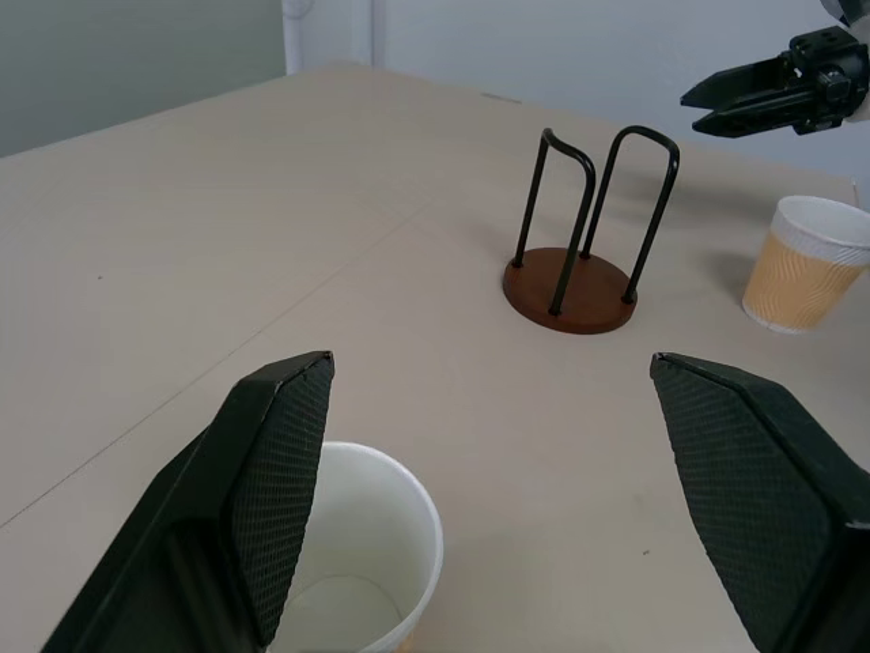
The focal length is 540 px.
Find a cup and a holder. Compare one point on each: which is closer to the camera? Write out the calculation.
Cup: at (817, 248), depth ≈ 34.8 cm
Holder: at (593, 299), depth ≈ 39.9 cm
Depths: 34.8 < 39.9
Closer: cup
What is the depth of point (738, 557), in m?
0.075
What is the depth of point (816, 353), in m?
0.380
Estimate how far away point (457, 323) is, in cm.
38.4
